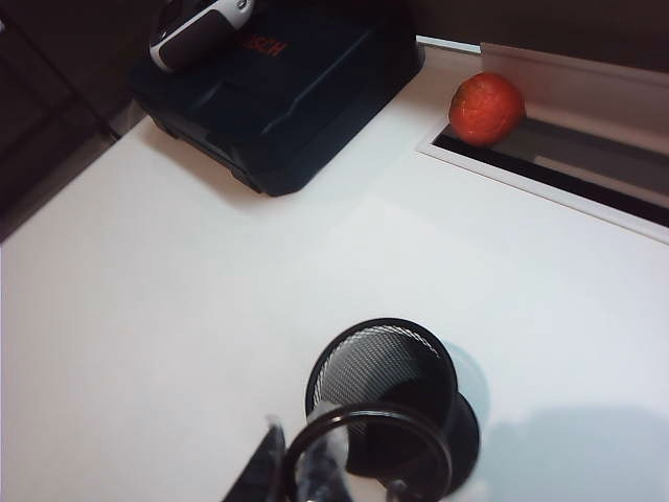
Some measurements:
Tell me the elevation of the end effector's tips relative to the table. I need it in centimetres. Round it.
roughly 27 centimeters
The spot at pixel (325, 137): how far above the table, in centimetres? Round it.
roughly 3 centimeters
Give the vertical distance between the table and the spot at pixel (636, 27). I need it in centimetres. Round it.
roughly 8 centimeters
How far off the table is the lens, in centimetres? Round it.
roughly 36 centimeters
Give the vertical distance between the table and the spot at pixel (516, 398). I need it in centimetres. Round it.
roughly 0 centimeters
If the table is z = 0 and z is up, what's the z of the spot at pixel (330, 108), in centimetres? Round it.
roughly 6 centimeters
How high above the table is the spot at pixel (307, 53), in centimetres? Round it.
roughly 9 centimeters
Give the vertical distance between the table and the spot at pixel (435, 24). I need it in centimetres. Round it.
roughly 5 centimeters
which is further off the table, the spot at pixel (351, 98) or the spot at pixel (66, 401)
the spot at pixel (351, 98)
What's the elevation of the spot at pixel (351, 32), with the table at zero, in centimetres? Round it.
roughly 9 centimeters
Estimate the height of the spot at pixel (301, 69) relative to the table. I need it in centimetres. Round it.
roughly 9 centimeters
